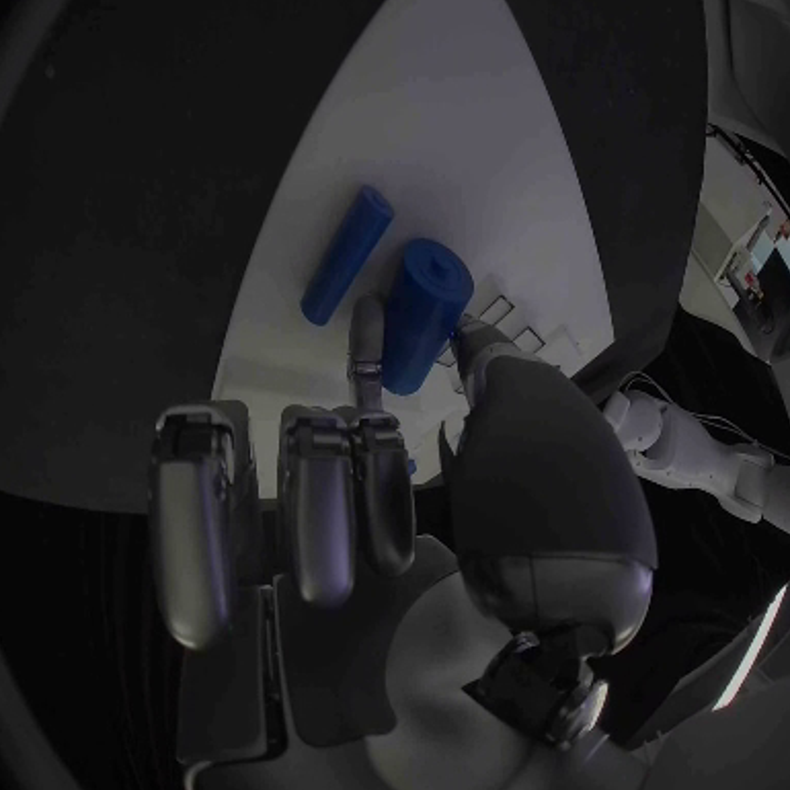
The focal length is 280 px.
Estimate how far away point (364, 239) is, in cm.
9.2
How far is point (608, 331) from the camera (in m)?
0.282
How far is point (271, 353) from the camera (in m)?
0.138
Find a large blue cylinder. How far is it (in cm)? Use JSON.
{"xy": [431, 288], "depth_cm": 10.7}
